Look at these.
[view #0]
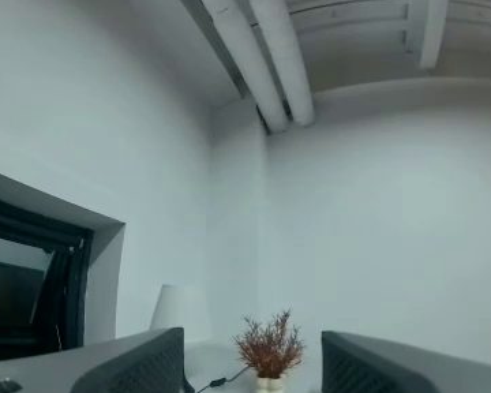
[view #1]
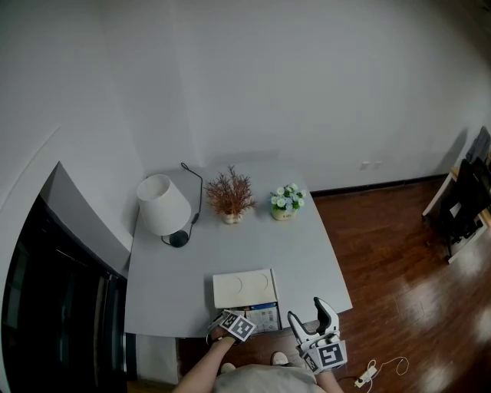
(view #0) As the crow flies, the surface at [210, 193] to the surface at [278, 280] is 74.8 cm.
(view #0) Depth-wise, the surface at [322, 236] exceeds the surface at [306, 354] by 36.1 cm.
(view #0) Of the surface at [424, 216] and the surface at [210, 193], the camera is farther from the surface at [210, 193].
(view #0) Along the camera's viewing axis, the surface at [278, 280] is 119.5 cm out.
